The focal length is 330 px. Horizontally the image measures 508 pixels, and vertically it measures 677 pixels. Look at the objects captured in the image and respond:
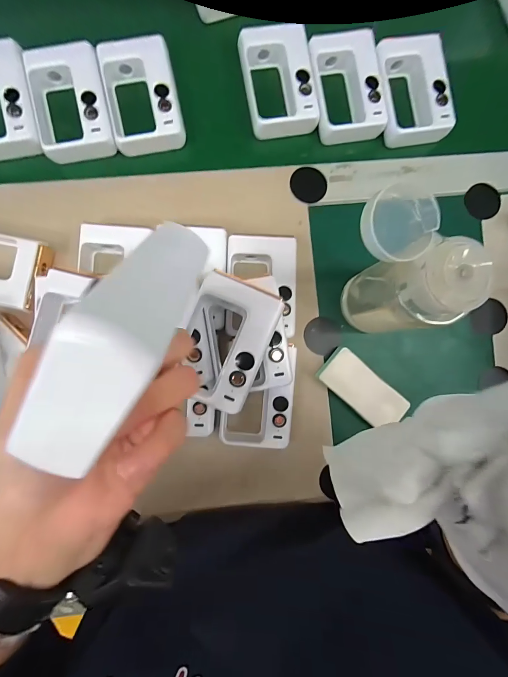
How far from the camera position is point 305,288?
334 mm

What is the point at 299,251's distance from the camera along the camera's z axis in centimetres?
33.4

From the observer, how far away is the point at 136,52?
309 millimetres

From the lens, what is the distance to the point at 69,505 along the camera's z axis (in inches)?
5.01

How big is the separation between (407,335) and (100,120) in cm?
36.5

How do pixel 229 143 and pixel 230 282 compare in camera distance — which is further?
pixel 229 143

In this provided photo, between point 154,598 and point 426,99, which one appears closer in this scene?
point 154,598

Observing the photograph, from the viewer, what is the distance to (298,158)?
0.349 metres

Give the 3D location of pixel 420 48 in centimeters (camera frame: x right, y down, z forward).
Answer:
(16.6, -28.9, 32.5)

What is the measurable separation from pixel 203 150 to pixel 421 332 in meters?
0.297

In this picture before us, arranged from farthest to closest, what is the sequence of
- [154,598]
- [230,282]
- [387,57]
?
[387,57]
[154,598]
[230,282]

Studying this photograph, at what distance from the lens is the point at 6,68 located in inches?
12.01

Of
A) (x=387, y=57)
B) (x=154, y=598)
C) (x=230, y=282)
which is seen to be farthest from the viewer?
(x=387, y=57)

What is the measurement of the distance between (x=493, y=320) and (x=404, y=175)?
0.180m

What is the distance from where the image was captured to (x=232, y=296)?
0.813 ft

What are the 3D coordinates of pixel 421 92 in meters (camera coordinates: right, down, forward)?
(0.173, -0.255, 0.338)

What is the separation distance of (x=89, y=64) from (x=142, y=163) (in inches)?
3.55

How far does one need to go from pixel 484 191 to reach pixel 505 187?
0.84 inches

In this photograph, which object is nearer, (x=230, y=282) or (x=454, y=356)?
(x=230, y=282)

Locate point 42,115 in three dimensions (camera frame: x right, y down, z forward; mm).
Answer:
(-204, -215, 315)

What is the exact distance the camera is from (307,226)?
1.095 feet

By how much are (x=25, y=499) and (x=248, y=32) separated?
415 mm

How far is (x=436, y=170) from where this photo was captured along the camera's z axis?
13.47 inches
